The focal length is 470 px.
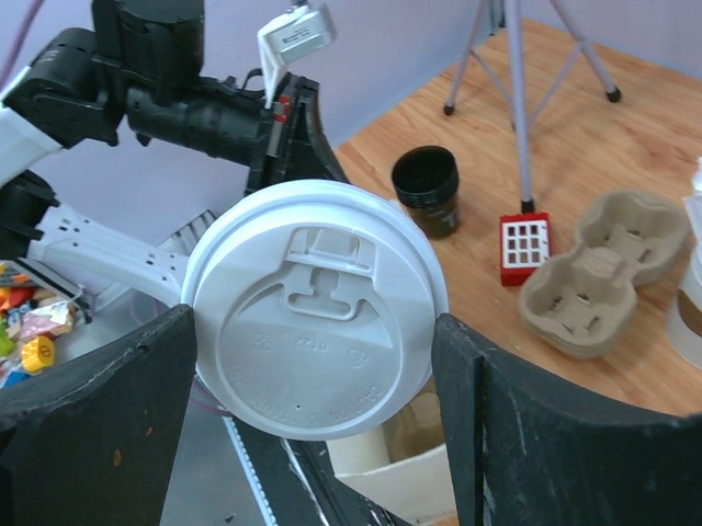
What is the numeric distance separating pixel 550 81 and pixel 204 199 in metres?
0.673

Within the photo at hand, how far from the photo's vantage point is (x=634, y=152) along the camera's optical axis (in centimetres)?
69.0

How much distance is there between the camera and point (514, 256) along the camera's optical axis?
0.621 meters

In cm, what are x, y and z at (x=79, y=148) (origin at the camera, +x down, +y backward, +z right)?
(-18.8, -74.9, -44.6)

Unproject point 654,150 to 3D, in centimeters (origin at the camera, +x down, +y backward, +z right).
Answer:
(-16.0, -68.0, 43.1)

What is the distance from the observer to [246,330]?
14.3cm

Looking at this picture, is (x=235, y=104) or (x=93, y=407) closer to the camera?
(x=93, y=407)

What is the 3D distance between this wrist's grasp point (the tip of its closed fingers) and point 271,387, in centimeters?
2.6

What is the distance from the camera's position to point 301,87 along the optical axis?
14.26 inches

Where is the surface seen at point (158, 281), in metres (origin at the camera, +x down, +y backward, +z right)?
(0.023, -0.583, -0.243)

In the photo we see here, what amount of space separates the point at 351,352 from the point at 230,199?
0.862 metres

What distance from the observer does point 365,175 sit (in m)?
0.843

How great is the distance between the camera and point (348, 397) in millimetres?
150

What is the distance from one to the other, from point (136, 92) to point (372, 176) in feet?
1.732

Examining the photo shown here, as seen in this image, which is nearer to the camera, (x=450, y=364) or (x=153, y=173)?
(x=450, y=364)

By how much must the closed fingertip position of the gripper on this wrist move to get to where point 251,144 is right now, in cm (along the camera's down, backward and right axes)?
(-11.0, -21.4, -6.6)

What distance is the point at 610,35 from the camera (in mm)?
805

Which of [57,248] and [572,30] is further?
[572,30]

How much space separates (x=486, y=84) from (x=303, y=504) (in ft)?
2.483

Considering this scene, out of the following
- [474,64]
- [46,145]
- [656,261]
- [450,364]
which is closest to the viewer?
[450,364]

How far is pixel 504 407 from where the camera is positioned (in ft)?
0.280

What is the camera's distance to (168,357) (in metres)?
0.119

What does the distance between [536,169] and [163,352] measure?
718 mm

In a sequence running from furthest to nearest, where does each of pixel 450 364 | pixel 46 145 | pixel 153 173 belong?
pixel 153 173 > pixel 46 145 > pixel 450 364

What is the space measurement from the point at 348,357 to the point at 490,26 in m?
1.030

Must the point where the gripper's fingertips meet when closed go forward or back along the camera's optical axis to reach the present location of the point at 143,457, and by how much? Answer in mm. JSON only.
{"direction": "back", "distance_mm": 44}

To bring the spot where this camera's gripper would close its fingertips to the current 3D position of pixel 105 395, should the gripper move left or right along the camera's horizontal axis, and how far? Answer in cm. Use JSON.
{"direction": "left", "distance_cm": 3.4}
